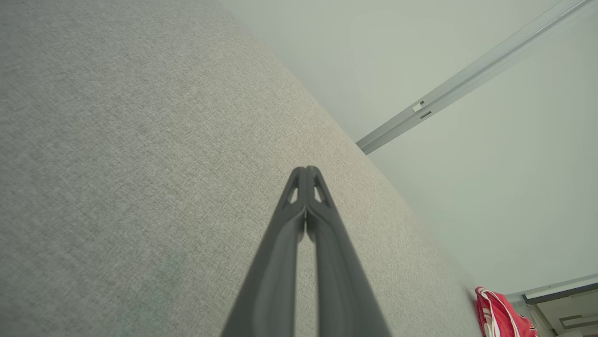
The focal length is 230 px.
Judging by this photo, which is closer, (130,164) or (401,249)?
(130,164)

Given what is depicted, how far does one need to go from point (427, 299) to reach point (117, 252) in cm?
37.2

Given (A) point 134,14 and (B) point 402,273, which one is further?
(B) point 402,273

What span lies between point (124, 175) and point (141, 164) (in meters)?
0.013

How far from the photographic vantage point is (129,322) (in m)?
0.121

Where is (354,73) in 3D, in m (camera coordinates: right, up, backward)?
(0.157, 0.251, -0.637)

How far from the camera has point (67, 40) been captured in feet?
0.531

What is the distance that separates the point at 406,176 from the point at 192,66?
2.505 feet

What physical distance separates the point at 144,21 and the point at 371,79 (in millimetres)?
551

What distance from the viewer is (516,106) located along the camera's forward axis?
1.846 ft

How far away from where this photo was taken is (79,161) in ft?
0.442

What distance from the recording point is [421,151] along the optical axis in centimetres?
72.9

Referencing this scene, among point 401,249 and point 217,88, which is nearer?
point 217,88

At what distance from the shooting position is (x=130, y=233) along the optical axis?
0.448 ft

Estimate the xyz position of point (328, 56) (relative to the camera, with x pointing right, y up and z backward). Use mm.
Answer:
(85, 295, -629)

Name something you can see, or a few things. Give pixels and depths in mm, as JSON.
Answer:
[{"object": "garment", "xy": [500, 316], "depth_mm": 405}]

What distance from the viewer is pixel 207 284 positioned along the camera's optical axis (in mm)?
152

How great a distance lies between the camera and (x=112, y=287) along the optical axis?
122 mm
